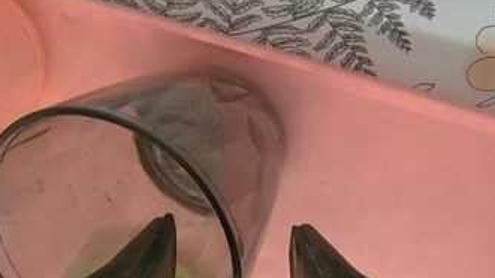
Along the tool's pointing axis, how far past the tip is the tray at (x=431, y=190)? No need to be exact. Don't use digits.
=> Three centimetres.
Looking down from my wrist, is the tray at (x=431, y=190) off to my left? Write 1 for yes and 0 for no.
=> 0
